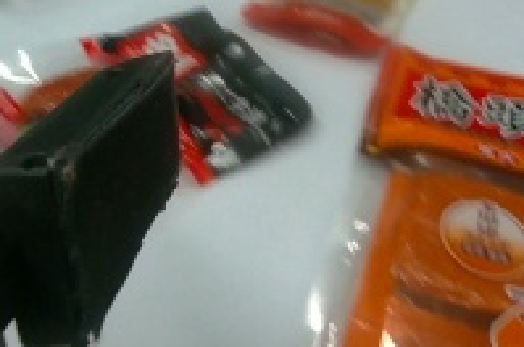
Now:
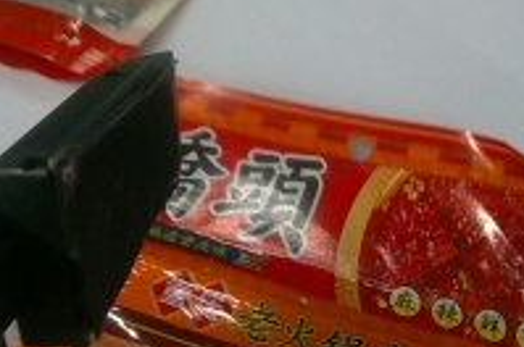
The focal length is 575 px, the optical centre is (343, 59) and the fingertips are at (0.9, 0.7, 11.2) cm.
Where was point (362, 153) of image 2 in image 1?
out of view
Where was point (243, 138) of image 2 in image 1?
[480, 88]
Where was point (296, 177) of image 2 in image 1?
[519, 108]
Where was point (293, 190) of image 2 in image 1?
[521, 114]
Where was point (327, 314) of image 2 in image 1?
out of view
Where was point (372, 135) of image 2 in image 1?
out of view
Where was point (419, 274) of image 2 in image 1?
out of view
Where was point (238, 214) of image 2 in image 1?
[494, 123]
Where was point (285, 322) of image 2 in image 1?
out of view
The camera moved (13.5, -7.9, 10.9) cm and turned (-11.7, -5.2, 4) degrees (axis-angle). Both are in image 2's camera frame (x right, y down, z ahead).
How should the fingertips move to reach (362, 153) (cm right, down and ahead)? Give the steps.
In image 1: out of view, so can't triangulate
Depth ≈ 18.6 cm
Right of the camera = (x - centre x) × depth / focal length = (362 - 343) × 18.6 / 575 = 0.6 cm
Down from the camera = (y - centre y) × depth / focal length = (153 - 59) × 18.6 / 575 = 3.0 cm
Offset = (right, down, depth) - fingertips = (0.6, 3.0, 18.6) - (0.9, 0.7, 11.2) = (-0.3, 2.3, 7.4) cm
Between the fingers? no
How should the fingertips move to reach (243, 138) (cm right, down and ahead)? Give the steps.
In image 1: (480, 88)
Lens distortion: small
With the camera's turn undone = (480, 88) rotated by (11.7, 5.2, -4) degrees = (536, -43)
Parallax in x = 536 - 243 = 293 px
Pixels from centre = 536 - 343 = 193 px
Depth = (focal length × move right - pixels from centre × move ahead) / parallax = (575 × 13.5 - 193 × 10.9) / 293 = (7762.5 - 2103.7) / 293 = 5658.8 / 293 = 19.3 cm
Right of the camera = (x - centre x) × depth / focal length = (243 - 343) × 19.3 / 575 = -3.4 cm
Down from the camera = (y - centre y) × depth / focal length = (138 - 59) × 19.3 / 575 = 2.7 cm
Offset = (right, down, depth) - fingertips = (-3.4, 2.7, 19.3) - (0.9, 0.7, 11.2) = (-4.3, 2.0, 8.1) cm
Between the fingers? no
